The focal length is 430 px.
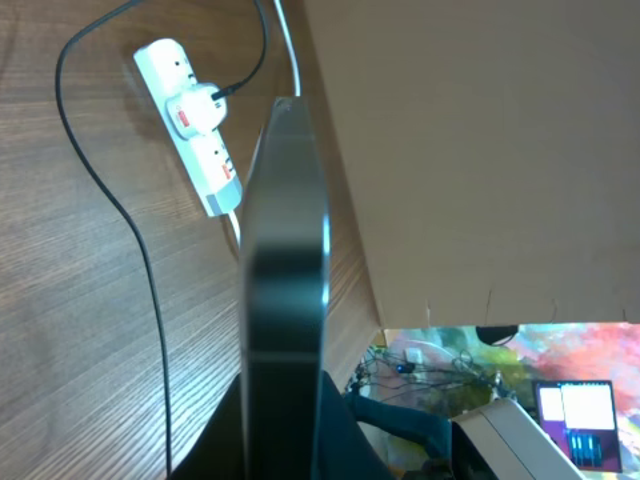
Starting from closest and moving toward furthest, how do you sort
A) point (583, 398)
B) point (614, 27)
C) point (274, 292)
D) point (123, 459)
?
point (274, 292) → point (123, 459) → point (614, 27) → point (583, 398)

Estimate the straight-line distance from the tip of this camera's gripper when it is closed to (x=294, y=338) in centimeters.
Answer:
4.4

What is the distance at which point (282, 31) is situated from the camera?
731 mm

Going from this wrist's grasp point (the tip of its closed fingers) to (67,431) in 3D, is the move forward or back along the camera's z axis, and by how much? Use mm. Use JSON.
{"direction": "forward", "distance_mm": 251}

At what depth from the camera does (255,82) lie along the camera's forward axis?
64.7 cm

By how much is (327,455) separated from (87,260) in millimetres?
383

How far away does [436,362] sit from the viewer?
8.206ft

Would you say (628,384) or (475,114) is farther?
(628,384)

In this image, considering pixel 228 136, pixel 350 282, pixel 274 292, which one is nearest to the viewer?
pixel 274 292

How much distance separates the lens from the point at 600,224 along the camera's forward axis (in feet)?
2.453

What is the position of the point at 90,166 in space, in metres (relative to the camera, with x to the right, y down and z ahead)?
(-0.216, -0.069, 0.386)

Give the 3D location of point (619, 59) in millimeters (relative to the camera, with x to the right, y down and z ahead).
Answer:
(434, -263, 664)

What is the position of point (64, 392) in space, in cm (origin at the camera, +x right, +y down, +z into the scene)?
(-21.6, 13.0, 34.6)

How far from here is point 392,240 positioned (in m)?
0.900

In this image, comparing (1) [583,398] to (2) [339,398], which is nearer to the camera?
(2) [339,398]

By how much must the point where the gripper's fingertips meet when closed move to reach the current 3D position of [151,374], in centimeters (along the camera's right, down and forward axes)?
(-16.3, 10.3, 33.2)

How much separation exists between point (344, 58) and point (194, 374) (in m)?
0.621

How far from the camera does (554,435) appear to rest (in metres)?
2.215

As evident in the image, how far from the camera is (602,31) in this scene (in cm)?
66.1

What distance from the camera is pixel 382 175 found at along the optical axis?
33.89 inches

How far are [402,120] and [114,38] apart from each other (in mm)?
525

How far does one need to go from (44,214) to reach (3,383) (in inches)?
5.43

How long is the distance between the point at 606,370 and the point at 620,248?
185.8cm

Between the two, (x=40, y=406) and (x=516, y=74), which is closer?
(x=40, y=406)

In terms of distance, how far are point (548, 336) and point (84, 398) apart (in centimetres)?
238.3

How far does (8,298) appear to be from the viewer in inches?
12.40

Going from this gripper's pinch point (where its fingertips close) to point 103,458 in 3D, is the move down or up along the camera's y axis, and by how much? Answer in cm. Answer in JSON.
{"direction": "down", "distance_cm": 16.3}
